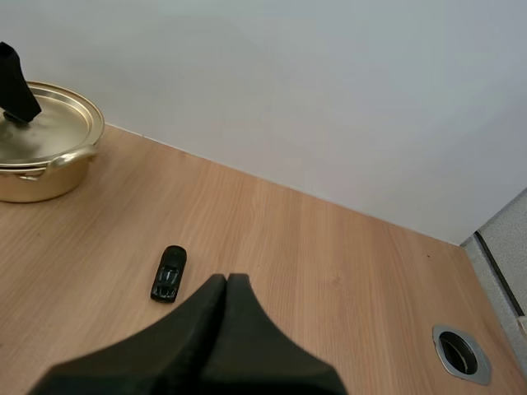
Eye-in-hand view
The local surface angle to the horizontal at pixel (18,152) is 5°.
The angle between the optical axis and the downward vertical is 50°.
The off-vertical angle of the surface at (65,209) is 90°.
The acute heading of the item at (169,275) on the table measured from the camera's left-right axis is 87°.
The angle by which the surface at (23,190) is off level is 79°.
